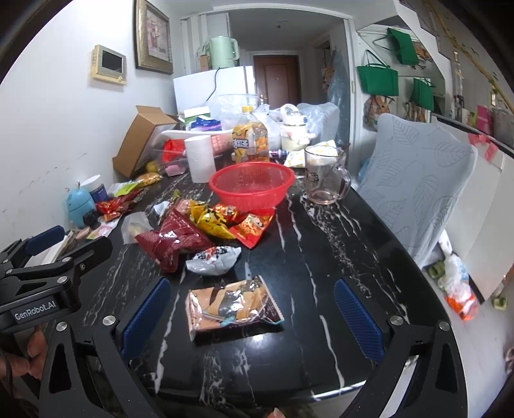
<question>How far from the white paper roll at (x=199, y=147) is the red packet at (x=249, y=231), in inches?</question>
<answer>12.1 in.</answer>
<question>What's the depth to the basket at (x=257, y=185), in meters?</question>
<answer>0.489 m.</answer>
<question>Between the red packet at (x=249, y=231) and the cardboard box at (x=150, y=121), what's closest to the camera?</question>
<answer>The red packet.</answer>
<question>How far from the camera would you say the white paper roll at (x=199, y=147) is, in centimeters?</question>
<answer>49.2 cm.</answer>
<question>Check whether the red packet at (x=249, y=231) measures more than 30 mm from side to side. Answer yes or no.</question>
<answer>Yes.</answer>
